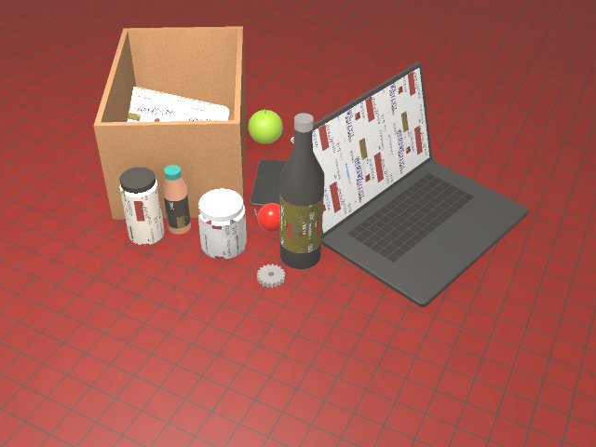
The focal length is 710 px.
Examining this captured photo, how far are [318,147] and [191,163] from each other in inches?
9.37

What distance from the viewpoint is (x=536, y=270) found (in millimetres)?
1312

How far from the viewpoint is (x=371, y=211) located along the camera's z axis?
1.410m

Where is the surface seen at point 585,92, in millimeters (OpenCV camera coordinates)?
(707, -322, 1781)

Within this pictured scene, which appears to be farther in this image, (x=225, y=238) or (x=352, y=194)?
(x=352, y=194)

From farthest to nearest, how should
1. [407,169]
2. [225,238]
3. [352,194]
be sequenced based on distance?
[407,169] → [352,194] → [225,238]

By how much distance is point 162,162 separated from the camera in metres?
1.313

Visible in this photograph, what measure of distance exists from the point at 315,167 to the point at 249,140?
46.2 cm

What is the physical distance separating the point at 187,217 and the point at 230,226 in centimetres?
13.1

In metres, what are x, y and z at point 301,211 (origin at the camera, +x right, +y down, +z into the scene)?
(0.005, -0.020, 1.213)

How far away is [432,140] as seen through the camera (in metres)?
1.619

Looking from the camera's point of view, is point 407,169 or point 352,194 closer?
point 352,194

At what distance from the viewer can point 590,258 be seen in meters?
1.339

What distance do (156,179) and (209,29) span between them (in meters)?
0.399

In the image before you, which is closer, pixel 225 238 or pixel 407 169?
pixel 225 238

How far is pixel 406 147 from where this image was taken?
4.817 ft

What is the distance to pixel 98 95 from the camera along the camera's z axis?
1.745 meters

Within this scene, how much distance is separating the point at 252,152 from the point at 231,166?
255 mm

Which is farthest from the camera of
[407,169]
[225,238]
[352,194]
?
[407,169]

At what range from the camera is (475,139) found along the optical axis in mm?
1624

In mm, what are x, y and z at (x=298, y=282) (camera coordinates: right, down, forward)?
(1, 106, 1278)

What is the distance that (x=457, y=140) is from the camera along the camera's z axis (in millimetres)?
1620

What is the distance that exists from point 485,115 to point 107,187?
90.0 cm
